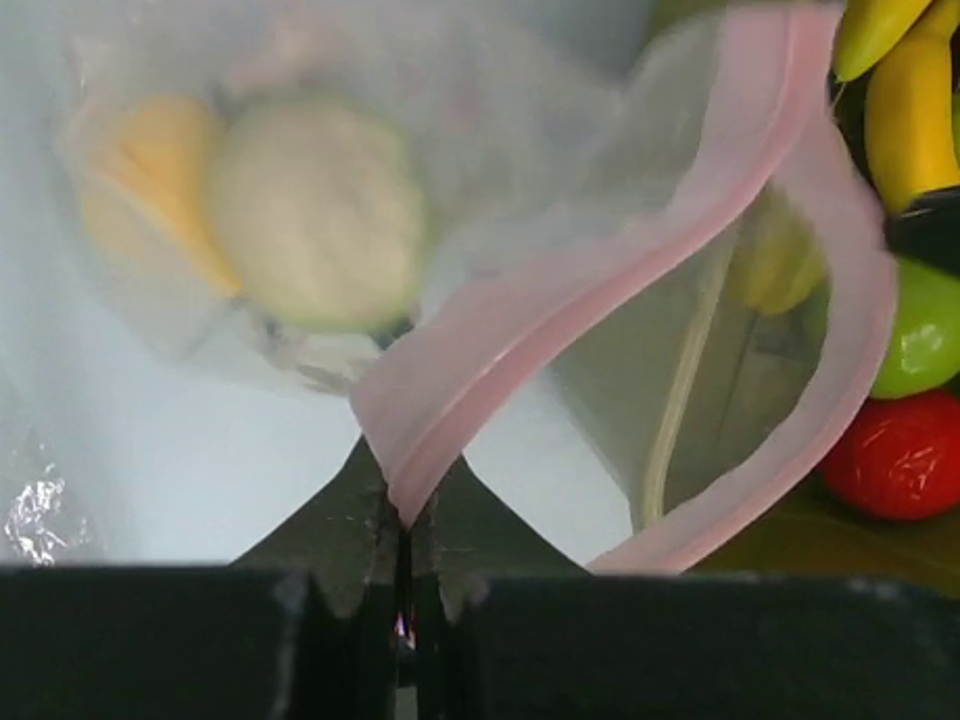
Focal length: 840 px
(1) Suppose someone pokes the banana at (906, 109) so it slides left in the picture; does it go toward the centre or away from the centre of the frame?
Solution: toward the centre
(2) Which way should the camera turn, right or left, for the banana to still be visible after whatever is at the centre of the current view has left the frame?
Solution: right
